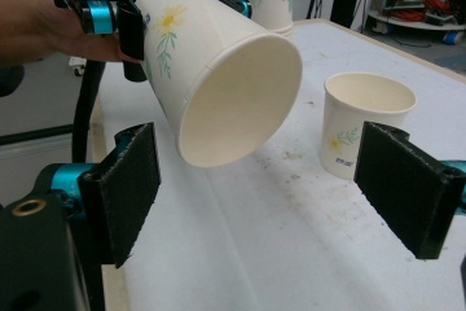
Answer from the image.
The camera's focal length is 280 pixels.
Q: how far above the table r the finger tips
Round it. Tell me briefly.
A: The tips are 11 centimeters up.
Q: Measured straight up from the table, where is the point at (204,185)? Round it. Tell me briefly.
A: It's 0 centimeters up.
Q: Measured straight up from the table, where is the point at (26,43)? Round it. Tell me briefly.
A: Its height is 10 centimeters.
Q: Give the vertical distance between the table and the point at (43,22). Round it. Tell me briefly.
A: It's 12 centimeters up.
